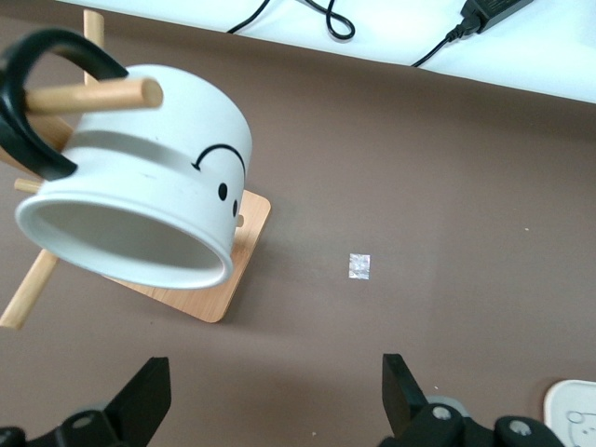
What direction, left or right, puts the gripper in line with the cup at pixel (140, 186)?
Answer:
left
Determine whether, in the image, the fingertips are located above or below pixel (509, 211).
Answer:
below
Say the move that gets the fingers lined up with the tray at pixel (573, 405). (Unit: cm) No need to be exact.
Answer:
right: 32 / down: 16
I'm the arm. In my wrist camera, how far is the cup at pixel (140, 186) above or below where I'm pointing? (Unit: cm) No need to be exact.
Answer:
up: 8
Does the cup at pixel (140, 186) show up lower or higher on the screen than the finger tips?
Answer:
higher
